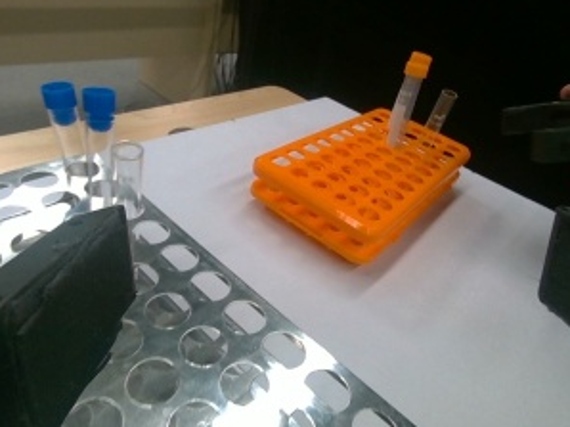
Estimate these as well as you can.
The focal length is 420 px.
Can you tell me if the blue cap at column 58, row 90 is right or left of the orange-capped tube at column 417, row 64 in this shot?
left

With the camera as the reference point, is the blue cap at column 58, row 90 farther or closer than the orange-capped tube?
closer

